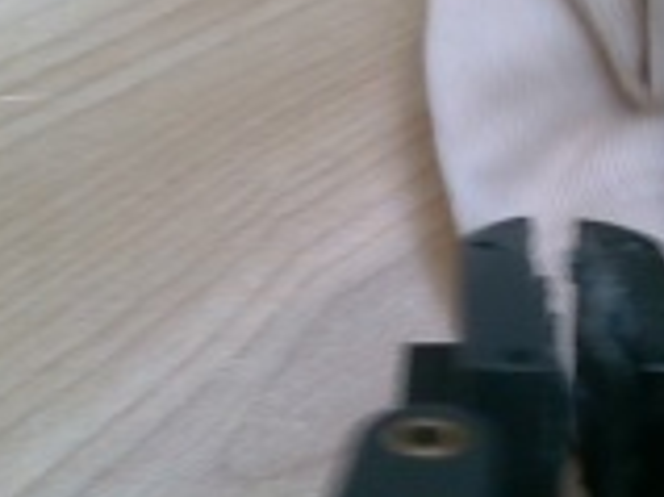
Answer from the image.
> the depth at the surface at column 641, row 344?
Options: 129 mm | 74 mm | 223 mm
74 mm
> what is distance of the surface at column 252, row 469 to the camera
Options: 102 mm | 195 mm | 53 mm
102 mm
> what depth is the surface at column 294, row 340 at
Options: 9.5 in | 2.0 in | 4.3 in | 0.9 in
4.3 in
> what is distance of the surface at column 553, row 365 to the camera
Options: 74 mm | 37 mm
74 mm
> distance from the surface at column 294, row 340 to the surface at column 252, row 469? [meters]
0.016 m.
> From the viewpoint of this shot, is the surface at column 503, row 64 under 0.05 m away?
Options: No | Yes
No
